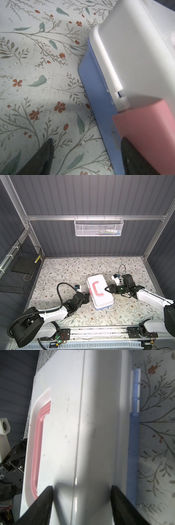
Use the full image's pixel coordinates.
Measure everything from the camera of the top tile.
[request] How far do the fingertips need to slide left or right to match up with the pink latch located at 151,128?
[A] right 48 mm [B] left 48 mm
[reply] A
